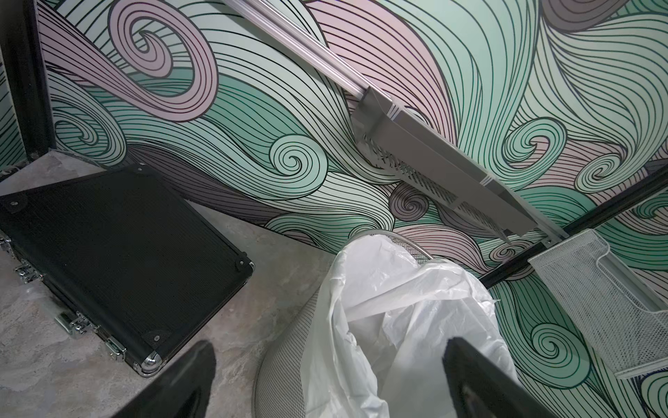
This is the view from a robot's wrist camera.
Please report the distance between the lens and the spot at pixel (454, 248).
73.8 centimeters
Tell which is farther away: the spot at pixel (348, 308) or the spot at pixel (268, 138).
the spot at pixel (268, 138)
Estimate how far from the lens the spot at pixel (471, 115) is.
47.4 centimeters
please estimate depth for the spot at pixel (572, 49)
40.8 centimeters
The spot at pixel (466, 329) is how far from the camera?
32.9 centimeters
